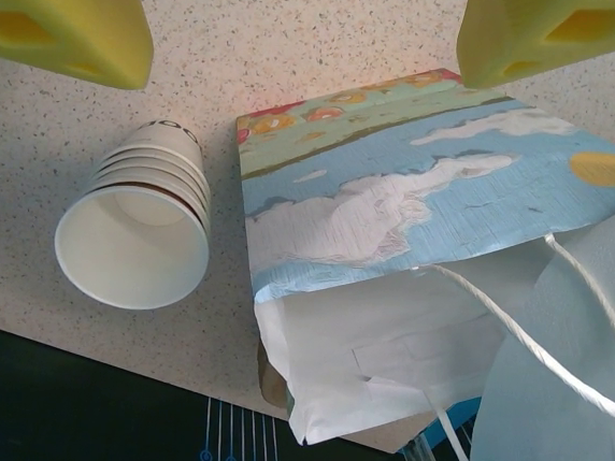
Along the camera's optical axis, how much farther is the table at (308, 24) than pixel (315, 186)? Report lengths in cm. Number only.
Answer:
12.8
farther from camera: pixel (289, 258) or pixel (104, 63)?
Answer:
pixel (289, 258)
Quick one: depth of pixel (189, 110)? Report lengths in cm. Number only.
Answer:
38.9
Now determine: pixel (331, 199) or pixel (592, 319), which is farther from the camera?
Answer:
pixel (331, 199)
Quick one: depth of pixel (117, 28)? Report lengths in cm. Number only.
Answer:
7.8
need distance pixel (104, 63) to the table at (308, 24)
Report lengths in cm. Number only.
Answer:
33.2
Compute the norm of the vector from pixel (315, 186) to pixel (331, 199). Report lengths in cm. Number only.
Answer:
2.0
